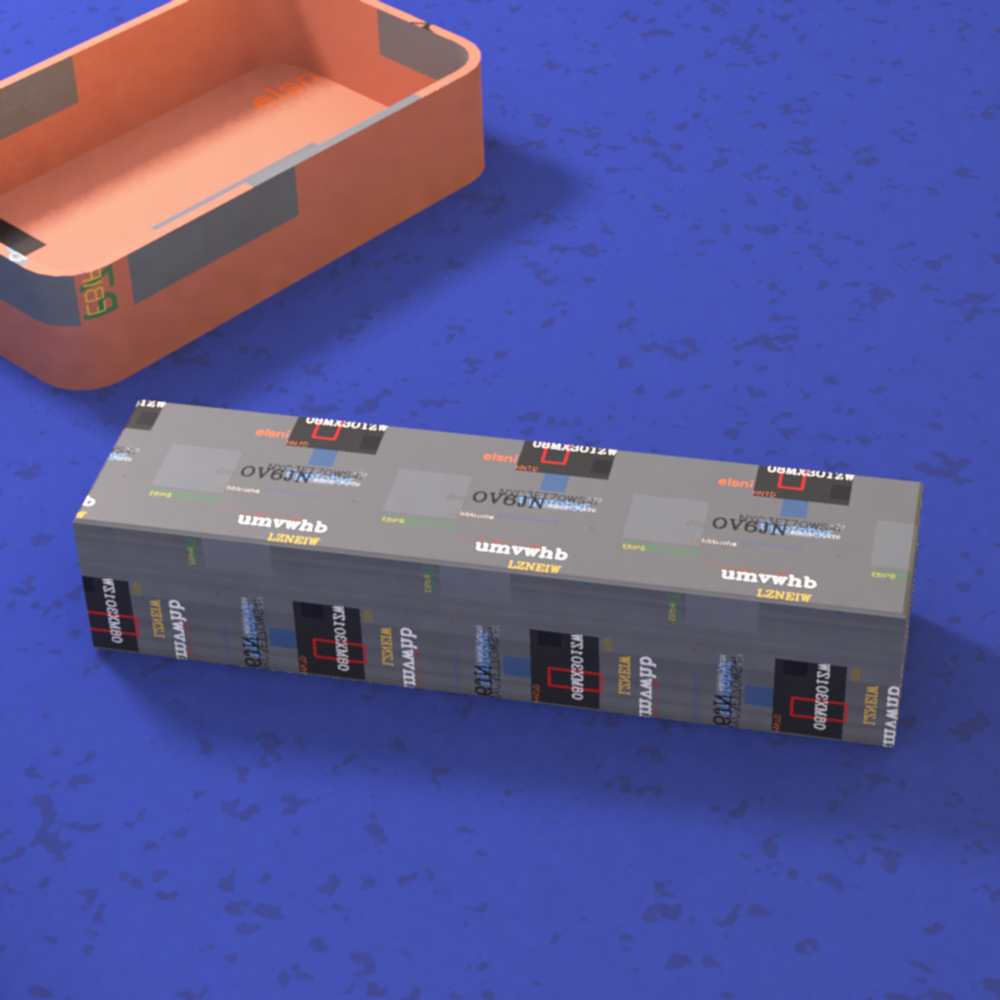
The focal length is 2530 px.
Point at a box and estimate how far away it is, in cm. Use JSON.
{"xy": [506, 569], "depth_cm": 52.0}
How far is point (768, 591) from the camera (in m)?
0.512
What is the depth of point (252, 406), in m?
0.630
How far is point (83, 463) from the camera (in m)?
0.613
